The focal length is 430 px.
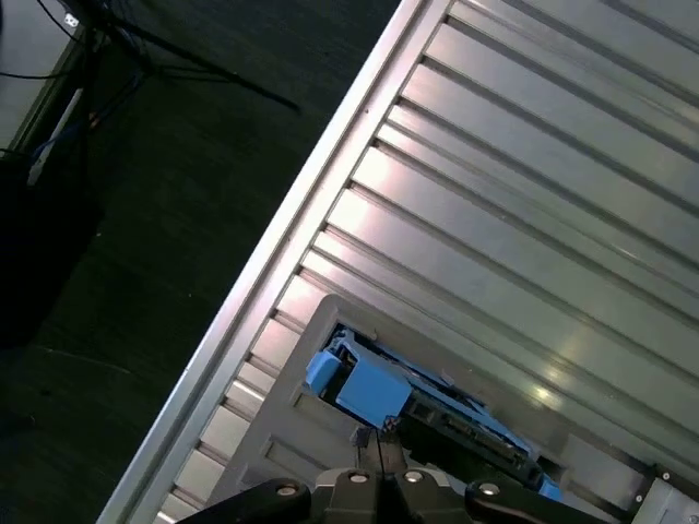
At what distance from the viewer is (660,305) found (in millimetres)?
337

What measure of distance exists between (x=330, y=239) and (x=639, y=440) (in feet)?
0.944

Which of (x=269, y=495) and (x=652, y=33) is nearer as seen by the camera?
(x=269, y=495)

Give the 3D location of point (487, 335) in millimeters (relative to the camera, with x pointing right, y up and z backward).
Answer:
(108, -54, -338)

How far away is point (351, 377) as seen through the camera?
7.12 inches

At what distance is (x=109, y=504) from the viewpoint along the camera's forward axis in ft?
1.086

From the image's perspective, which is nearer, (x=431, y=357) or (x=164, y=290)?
(x=431, y=357)

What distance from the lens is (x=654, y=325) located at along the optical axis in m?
0.336

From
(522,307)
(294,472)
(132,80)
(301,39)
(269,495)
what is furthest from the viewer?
(301,39)

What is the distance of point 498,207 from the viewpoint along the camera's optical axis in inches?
13.41

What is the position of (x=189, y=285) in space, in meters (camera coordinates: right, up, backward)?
(-0.415, -0.048, -1.119)

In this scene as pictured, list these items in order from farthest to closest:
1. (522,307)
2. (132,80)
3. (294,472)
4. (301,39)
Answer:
(301,39) → (132,80) → (522,307) → (294,472)

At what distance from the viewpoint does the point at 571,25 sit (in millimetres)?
344

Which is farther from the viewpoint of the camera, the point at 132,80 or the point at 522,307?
the point at 132,80

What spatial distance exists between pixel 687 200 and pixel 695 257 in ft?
0.149

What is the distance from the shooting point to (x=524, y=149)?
34.2 centimetres

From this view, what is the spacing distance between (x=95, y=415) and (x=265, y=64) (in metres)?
1.027

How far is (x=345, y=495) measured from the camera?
0.100 metres

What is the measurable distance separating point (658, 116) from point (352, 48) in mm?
940

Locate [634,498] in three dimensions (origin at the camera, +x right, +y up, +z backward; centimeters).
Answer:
(22.0, -17.9, -33.0)

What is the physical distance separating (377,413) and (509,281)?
20.2cm

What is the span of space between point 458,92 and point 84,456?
4.191 ft

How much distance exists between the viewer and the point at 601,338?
1.102 ft
